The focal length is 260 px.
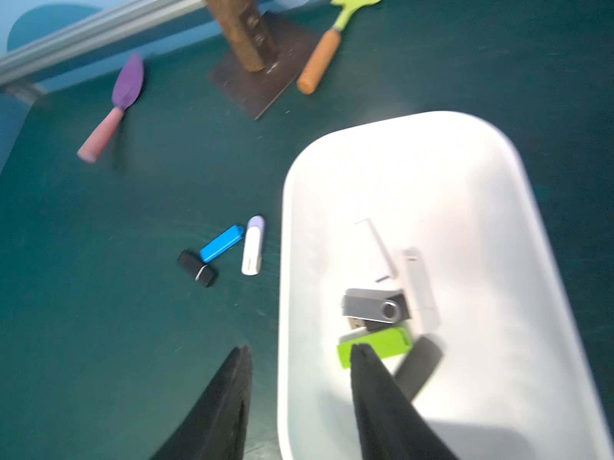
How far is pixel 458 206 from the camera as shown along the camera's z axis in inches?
9.49

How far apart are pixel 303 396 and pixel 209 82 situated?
16.85 inches

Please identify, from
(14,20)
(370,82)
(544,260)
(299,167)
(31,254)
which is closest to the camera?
(544,260)

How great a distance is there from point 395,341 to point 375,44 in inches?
12.83

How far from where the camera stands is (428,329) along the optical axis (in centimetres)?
22.1

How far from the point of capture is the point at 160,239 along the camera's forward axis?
0.333 m

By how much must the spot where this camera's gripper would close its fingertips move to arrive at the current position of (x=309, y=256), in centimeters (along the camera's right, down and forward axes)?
(0.6, -2.6, 13.5)

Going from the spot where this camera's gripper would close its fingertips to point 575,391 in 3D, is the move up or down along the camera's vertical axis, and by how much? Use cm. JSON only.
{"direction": "down", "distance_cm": 3.3}

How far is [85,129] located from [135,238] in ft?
0.975

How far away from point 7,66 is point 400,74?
2.451ft

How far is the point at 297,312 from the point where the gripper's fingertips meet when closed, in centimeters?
10.6

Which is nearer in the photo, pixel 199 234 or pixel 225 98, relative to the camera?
pixel 199 234

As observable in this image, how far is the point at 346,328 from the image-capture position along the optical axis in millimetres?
237

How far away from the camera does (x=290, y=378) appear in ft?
0.582

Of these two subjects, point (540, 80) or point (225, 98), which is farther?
point (225, 98)

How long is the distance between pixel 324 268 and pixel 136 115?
1.415 feet

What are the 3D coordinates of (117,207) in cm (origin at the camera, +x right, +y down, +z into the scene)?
(-28.8, -3.3, 37.6)

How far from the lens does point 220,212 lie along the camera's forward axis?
0.320 m

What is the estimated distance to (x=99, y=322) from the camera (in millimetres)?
320

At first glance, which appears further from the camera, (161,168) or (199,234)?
(161,168)

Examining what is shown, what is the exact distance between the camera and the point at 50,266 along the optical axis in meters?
0.379

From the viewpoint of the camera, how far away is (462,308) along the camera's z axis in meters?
0.219

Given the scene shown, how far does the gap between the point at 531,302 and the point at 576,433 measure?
6.5 cm

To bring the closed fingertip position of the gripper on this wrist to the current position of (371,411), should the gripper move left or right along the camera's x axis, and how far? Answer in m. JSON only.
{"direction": "right", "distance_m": 0.023}

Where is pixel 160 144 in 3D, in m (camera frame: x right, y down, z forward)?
(-0.232, -0.127, 0.392)

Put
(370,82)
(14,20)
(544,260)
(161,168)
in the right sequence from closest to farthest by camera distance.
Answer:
(544,260) → (370,82) → (161,168) → (14,20)

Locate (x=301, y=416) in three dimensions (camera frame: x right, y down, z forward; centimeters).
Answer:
(-0.4, 11.9, 18.1)
